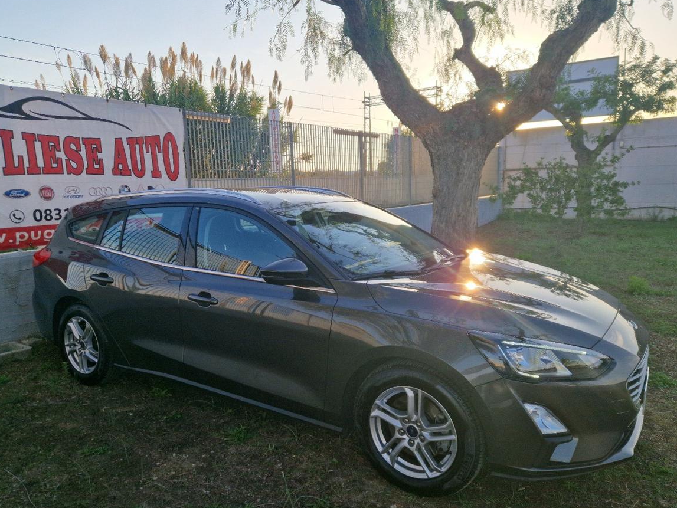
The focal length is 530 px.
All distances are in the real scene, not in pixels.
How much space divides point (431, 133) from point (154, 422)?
18.4ft

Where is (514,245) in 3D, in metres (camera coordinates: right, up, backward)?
(4.02, 0.20, -12.15)

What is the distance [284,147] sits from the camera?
966cm

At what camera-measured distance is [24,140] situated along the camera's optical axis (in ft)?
19.7

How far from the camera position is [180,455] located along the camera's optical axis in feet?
10.6

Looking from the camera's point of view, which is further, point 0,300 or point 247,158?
point 247,158

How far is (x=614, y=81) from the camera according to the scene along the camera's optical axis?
15.3 meters

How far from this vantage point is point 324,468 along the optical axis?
10.0ft

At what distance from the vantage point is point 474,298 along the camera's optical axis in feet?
9.39

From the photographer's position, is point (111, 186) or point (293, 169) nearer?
point (111, 186)

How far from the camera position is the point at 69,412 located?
383 centimetres

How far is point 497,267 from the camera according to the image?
3749mm

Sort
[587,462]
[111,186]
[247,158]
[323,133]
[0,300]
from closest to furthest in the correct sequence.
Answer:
1. [587,462]
2. [0,300]
3. [111,186]
4. [247,158]
5. [323,133]

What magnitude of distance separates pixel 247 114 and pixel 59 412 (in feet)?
45.0

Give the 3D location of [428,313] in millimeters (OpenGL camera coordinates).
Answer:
(463, -306, -2731)

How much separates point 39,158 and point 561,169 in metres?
7.37

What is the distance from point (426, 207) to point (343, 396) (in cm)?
1104

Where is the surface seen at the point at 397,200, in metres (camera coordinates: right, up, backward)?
(1.49, 1.35, -13.43)

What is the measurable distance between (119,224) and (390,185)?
31.3 ft

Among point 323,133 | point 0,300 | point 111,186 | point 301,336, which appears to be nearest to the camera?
point 301,336

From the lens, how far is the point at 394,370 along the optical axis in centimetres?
275

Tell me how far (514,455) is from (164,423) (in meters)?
2.33
